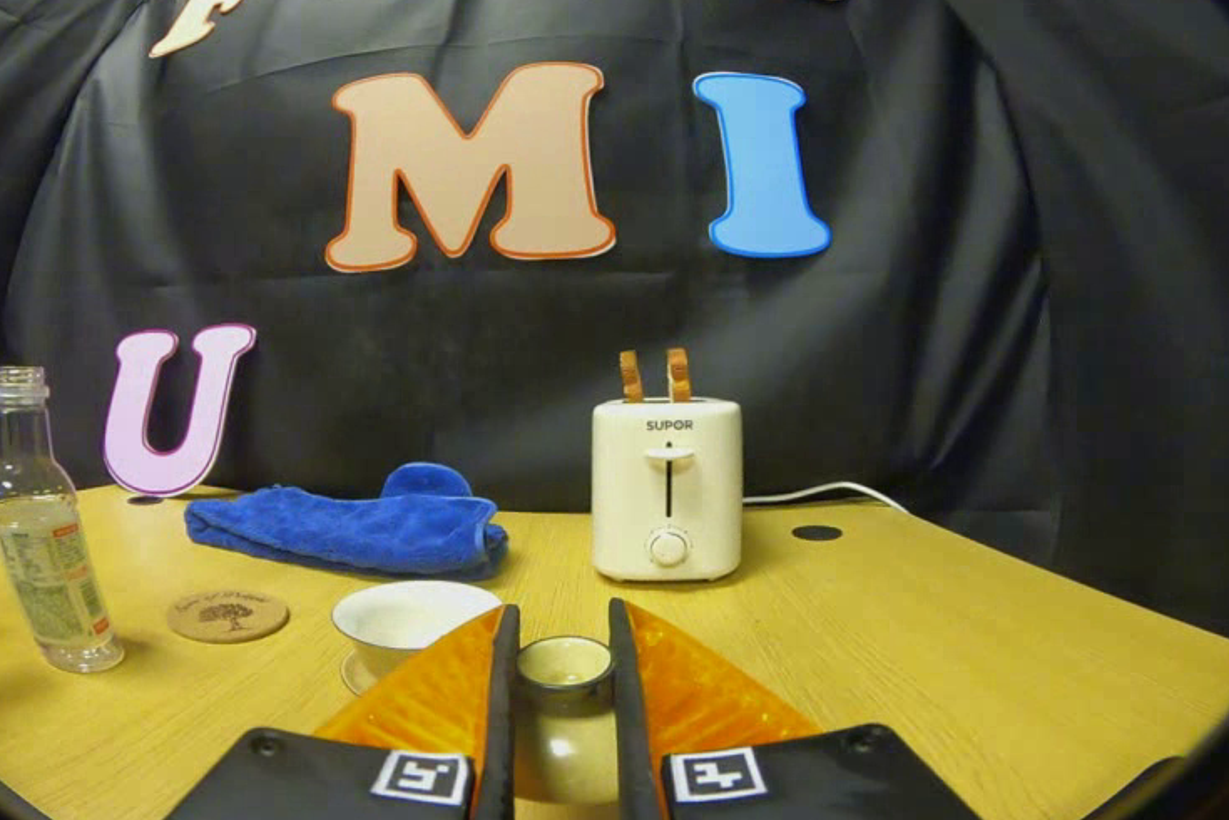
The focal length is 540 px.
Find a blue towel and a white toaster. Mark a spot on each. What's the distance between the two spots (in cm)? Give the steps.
Blue towel: pixel (415, 534), depth ≈ 45.1 cm
White toaster: pixel (661, 442), depth ≈ 41.8 cm
Gap across the image ≈ 23.5 cm
Depth gap = 45.1 - 41.8 = 3.3 cm
Distance = √(gap across the image² + depth gap²) = √(23.5² + 3.3²) = 23.7 cm
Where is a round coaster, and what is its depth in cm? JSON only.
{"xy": [223, 618], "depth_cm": 29.3}
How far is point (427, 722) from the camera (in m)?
0.079
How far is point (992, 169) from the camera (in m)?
0.540
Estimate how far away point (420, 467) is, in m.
0.595
